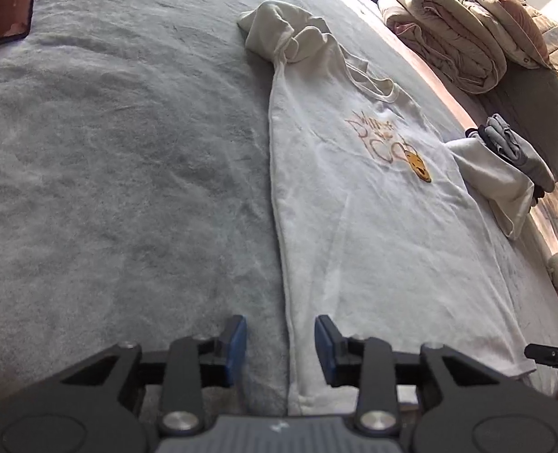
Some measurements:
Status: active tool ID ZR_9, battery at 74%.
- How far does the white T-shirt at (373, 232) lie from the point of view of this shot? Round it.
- It's about 0.27 metres away.
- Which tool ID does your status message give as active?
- The active tool ID is ZR_9.
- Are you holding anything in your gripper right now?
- No, my gripper is open and isn't holding anything.
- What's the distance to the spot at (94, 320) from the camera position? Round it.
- Its depth is about 0.13 metres.
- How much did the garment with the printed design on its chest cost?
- Can't tell from a photo.
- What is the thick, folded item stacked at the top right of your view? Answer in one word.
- Blanket
